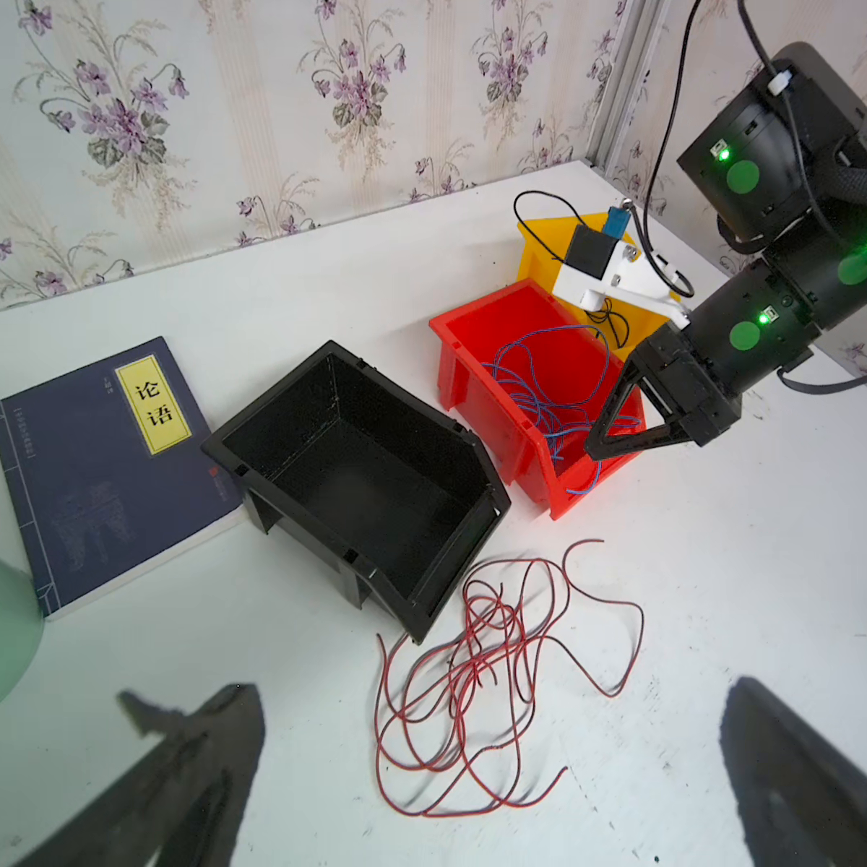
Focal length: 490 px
Which side border of the image, right or left, has less space between it and the dark blue book? Return JSON.
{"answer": "left"}
Measuring sideways from the dark blue book, which edge of the frame, right or left, could a ruler reach only in the longest distance? Return JSON.
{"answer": "right"}
